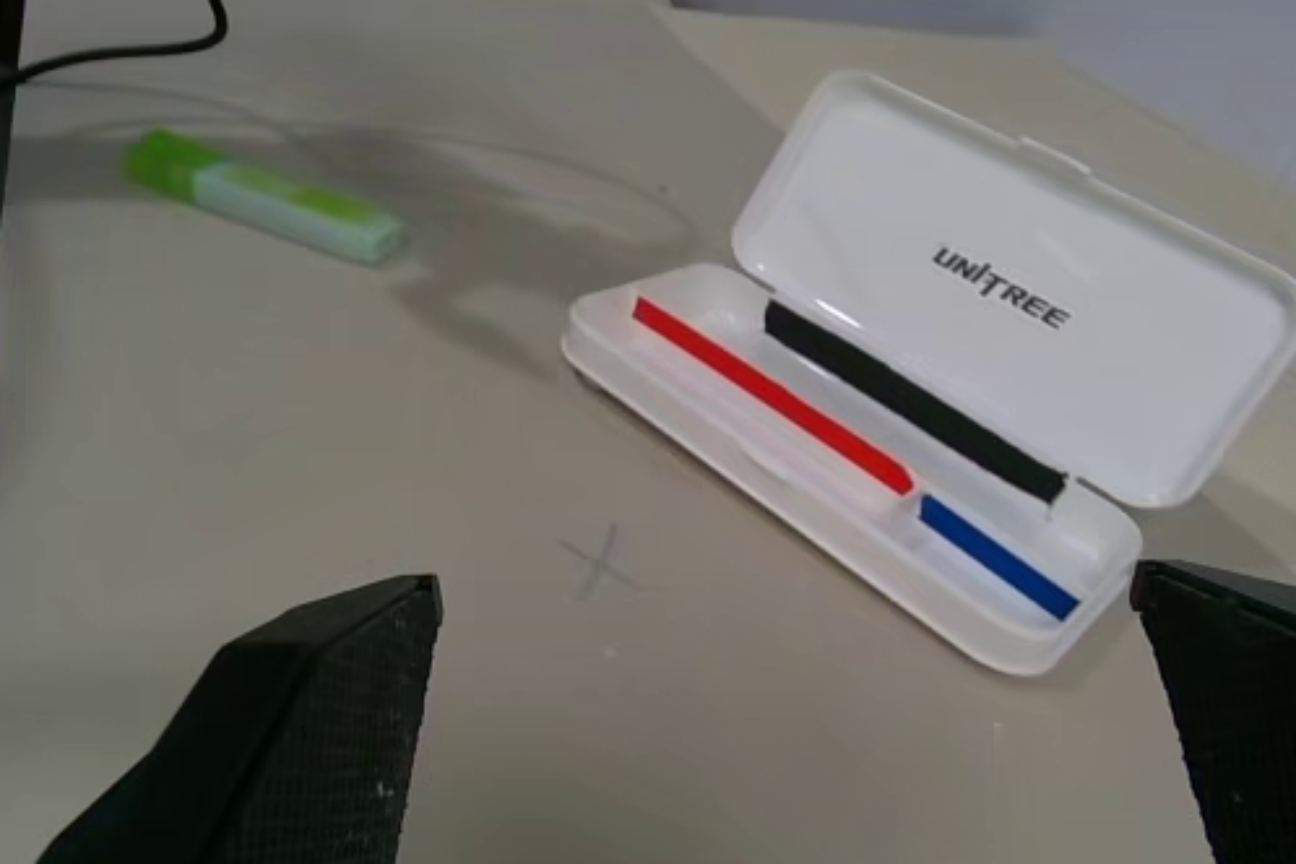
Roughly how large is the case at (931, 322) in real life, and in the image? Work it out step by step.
True span ~ 19.0 cm
Edges: (755, 194), (1178, 502)
Span in the image = sqrt((1178 - 755)**2 + (502 - 194)**2) = 523 px
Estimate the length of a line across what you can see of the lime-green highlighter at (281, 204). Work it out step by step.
True span ~ 11.3 cm
Edges: (127, 150), (397, 245)
Span in the image = sqrt((397 - 127)**2 + (245 - 150)**2) = 286 px
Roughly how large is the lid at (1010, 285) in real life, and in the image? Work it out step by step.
True span ~ 19.2 cm
Edges: (774, 159), (1250, 413)
Span in the image = sqrt((1250 - 774)**2 + (413 - 159)**2) = 540 px
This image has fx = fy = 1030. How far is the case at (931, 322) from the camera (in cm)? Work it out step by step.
Distance = focal length * true span / span in the image = 1030 * 19.0 / 523 = 37.4 cm
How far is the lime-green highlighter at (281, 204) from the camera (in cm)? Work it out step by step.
Distance = focal length * true span / span in the image = 1030 * 11.3 / 286 = 40.7 cm
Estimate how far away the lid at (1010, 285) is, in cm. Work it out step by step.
Distance = focal length * true span / span in the image = 1030 * 19.2 / 540 = 36.6 cm
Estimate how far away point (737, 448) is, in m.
0.319
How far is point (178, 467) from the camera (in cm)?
29.9
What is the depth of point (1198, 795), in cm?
9.2
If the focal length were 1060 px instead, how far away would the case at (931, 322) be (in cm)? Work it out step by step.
Distance = focal length * true span / span in the image = 1060 * 19.0 / 523 = 38.5 cm
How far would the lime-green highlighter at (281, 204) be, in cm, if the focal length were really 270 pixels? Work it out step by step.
Distance = focal length * true span / span in the image = 270 * 11.3 / 286 = 10.7 cm
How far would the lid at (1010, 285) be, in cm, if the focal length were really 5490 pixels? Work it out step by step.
Distance = focal length * true span / span in the image = 5490 * 19.2 / 540 = 195.2 cm
